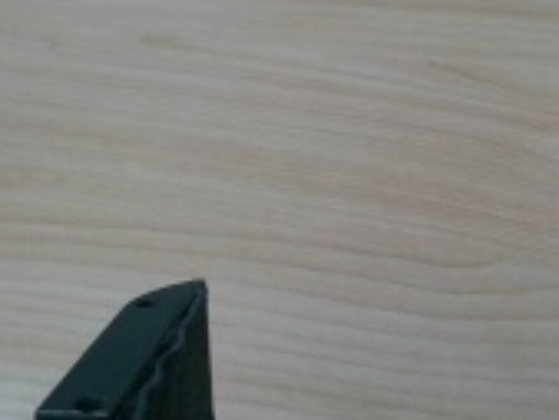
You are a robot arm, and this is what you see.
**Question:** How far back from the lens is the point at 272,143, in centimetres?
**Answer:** 24.6 centimetres

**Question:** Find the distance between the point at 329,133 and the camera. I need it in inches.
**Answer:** 9.7 inches

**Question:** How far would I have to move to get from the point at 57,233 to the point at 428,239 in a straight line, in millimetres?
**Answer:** 112 millimetres

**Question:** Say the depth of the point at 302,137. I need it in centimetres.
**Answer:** 24.7 centimetres

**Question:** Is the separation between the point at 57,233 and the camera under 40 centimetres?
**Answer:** yes

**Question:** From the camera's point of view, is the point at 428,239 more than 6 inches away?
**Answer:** yes

